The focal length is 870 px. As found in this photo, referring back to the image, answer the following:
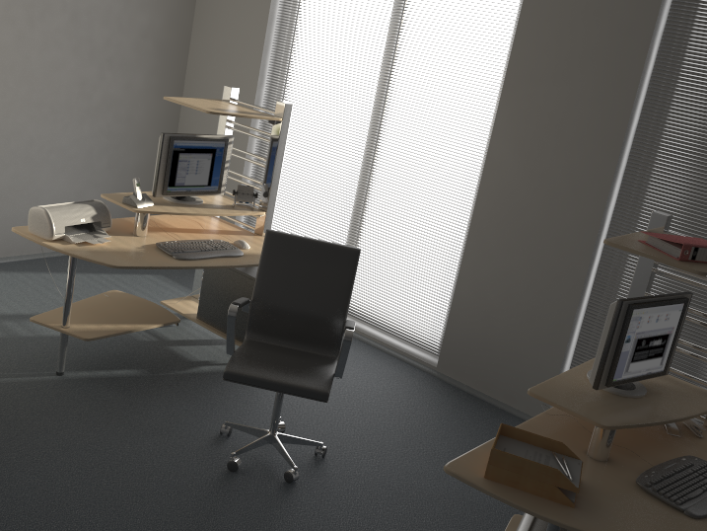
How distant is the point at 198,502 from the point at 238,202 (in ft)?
7.04

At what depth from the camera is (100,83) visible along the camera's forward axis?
6325mm

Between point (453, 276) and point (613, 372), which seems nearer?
point (613, 372)

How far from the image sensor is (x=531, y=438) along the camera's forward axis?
126 inches

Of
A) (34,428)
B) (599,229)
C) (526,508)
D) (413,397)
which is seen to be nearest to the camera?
(526,508)

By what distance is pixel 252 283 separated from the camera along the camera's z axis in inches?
203

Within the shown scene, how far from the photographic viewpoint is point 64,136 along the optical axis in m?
6.24

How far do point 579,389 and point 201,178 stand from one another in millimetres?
2633

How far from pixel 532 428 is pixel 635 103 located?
85.1 inches

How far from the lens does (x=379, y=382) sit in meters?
5.47

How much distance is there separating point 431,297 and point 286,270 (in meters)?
1.68

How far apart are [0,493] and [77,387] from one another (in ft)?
3.45

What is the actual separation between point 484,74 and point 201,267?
87.4 inches

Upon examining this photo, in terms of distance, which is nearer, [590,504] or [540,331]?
[590,504]

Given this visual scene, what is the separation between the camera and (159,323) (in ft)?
16.2

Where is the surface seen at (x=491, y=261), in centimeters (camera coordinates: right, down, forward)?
(85, -3, 541)

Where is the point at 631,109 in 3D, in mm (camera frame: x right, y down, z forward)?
(1510, -851, 4782)

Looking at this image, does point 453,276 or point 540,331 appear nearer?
point 540,331

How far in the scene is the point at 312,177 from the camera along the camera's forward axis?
20.7ft

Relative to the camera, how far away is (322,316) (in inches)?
170

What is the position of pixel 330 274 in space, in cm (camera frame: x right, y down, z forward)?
(-11, 5, 434)

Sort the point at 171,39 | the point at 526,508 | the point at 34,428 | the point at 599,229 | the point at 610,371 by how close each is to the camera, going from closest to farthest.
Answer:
the point at 526,508 → the point at 610,371 → the point at 34,428 → the point at 599,229 → the point at 171,39

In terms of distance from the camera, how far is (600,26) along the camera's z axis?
4833 millimetres
